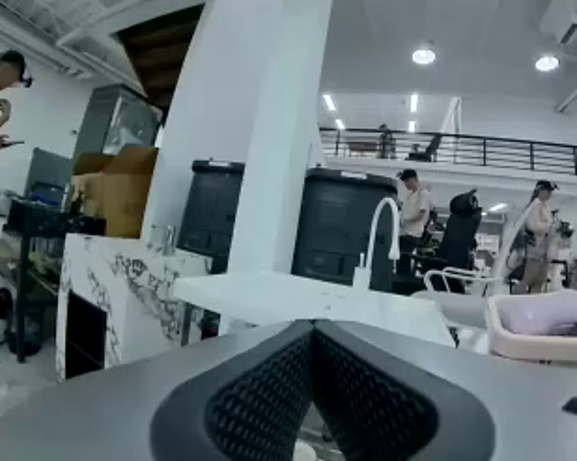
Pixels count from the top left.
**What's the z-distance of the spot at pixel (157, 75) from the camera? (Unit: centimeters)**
306cm

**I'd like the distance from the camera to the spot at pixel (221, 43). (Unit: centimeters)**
199cm

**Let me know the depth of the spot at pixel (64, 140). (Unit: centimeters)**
361cm

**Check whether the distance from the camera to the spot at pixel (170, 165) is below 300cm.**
yes

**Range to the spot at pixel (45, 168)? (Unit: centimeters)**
332cm

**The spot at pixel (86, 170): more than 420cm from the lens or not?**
no

